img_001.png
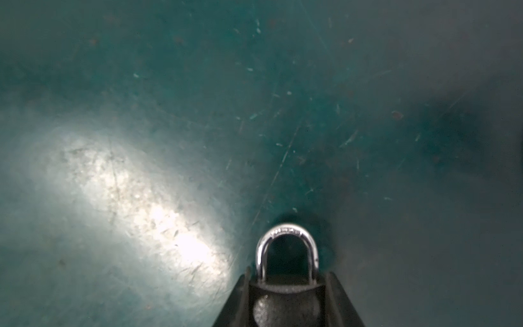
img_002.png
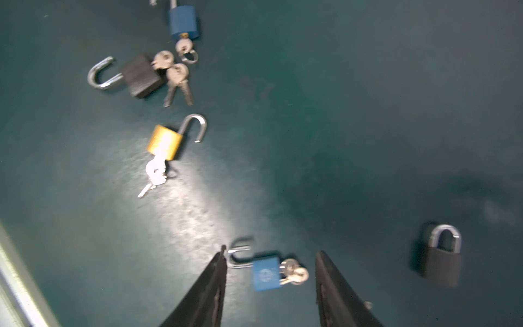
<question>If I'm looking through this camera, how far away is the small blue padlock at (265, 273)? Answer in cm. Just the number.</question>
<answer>16.3</answer>
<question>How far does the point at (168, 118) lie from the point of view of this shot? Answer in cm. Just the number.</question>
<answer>17.9</answer>
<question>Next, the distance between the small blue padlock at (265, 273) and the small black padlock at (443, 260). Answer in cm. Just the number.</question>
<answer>16.2</answer>
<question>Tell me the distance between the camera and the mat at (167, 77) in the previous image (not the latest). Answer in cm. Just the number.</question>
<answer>9.8</answer>
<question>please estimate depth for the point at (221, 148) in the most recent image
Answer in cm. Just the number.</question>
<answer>17.9</answer>
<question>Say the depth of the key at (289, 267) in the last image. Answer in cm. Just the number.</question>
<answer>17.2</answer>
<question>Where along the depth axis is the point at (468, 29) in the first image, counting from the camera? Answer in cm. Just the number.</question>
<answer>8.4</answer>
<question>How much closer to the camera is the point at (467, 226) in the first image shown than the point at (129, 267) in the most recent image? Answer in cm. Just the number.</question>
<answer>7.8</answer>
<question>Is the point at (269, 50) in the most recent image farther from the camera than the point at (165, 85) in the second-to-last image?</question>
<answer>Yes.</answer>
